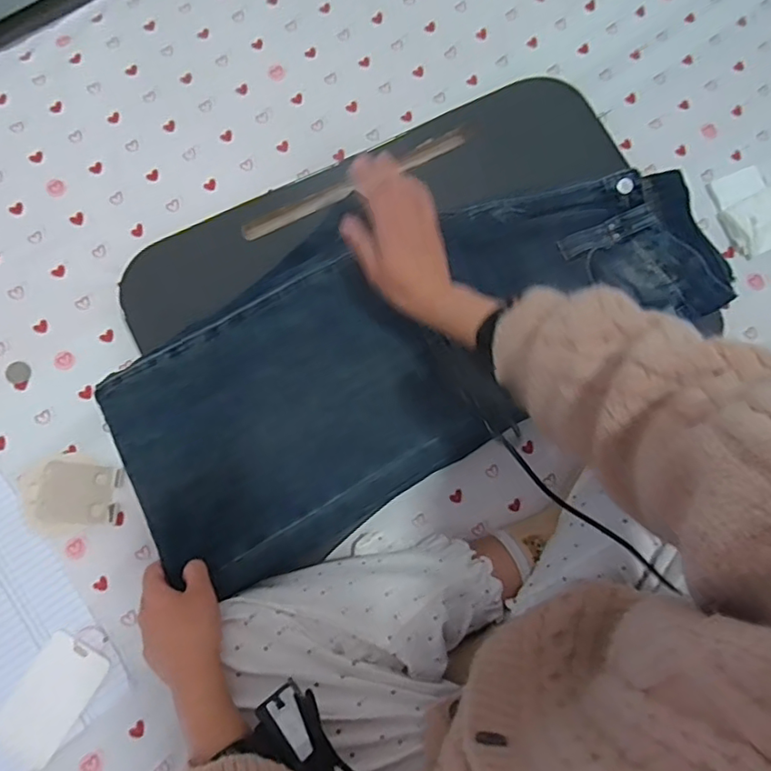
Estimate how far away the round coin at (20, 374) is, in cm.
60.2
